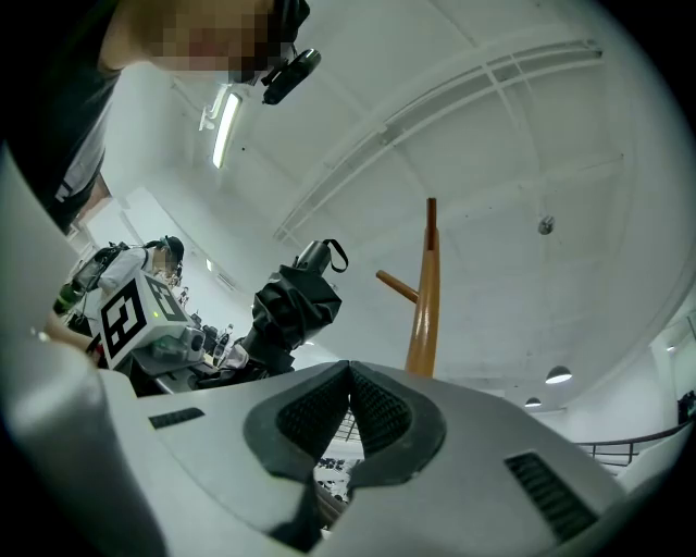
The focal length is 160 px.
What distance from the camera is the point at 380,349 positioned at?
459.5 cm

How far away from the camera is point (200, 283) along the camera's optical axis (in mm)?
5803

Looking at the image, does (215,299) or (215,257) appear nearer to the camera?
(215,257)

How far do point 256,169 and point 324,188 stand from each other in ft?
4.546

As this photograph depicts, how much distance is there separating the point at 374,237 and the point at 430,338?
271.1 cm

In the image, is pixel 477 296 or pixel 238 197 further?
pixel 238 197

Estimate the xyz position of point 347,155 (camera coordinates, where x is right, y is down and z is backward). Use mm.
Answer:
(-20, -1467, -1667)

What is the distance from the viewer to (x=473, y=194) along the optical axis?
1615 mm

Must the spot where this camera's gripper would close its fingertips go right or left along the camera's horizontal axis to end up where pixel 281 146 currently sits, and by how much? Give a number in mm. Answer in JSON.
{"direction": "left", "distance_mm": 981}

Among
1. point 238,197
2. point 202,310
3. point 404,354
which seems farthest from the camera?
point 202,310

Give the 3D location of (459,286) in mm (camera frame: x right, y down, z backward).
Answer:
(2040, 137, -2704)

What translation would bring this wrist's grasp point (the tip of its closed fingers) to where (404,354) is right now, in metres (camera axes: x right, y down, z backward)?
(1.700, 2.260, -4.570)

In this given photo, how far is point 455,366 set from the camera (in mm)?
4560

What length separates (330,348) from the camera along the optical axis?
12.856 ft

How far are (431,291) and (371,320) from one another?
441.9cm

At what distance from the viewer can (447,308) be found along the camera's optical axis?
10.506 feet

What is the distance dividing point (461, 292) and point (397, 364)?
132.96 inches

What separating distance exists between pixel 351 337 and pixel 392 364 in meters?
1.889

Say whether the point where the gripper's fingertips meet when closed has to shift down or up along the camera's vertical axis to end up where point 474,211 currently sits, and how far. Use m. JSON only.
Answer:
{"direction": "up", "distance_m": 0.931}

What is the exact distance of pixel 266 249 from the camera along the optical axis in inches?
131.23

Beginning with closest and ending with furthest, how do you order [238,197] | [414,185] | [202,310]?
[414,185], [238,197], [202,310]

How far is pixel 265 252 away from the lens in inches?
130.79

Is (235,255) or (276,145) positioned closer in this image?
(276,145)

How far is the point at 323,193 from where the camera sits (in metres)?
2.304

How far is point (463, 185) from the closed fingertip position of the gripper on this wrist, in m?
2.377

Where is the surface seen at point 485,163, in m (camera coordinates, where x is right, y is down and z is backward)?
(1.547, -1.312, -1.304)

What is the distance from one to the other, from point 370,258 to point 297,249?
5.569 ft
